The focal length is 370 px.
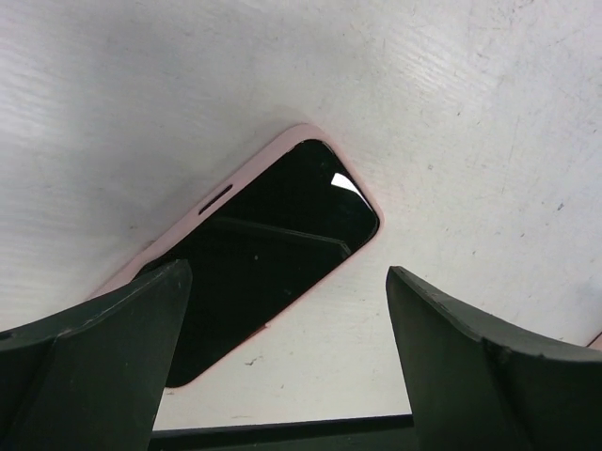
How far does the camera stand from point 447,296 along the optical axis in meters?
0.108

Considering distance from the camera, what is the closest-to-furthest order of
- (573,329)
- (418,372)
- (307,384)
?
1. (418,372)
2. (307,384)
3. (573,329)

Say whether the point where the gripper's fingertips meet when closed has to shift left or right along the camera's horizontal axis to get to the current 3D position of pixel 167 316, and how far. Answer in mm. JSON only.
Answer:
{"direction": "left", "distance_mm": 40}

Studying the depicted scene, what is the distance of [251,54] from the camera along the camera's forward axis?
13.5cm

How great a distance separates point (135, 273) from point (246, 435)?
0.175m

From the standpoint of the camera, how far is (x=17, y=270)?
14.9cm

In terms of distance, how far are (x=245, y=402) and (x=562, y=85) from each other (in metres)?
0.266

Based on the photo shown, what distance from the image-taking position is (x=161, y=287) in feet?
0.397

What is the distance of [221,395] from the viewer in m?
0.236

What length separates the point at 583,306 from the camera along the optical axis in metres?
0.342

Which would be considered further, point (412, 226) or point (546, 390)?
point (412, 226)

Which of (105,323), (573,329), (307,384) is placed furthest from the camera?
(573,329)

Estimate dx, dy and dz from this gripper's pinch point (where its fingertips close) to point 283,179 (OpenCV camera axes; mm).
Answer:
(-2, -38, 7)

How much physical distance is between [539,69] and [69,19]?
203 millimetres

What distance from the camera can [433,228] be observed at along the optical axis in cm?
21.7

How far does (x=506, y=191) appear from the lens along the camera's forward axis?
22.1 centimetres

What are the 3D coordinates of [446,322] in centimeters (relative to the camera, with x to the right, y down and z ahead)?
(3.5, 2.2, 8.8)

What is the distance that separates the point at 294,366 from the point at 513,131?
0.192m

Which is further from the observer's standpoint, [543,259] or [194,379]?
[543,259]

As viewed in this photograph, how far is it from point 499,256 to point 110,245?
0.787 ft

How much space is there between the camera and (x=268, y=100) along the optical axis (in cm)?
14.6

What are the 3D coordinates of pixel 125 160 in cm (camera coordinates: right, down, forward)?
(-6.6, -2.7, 14.0)

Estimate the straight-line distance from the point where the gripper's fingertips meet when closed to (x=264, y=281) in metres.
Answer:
0.038

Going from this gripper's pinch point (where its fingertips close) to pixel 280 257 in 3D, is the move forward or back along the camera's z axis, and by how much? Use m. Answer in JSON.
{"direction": "forward", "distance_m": 0.030}

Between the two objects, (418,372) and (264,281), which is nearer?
(418,372)

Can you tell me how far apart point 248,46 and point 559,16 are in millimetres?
146

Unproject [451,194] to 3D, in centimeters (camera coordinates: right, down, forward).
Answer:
(8.6, -2.0, 20.8)
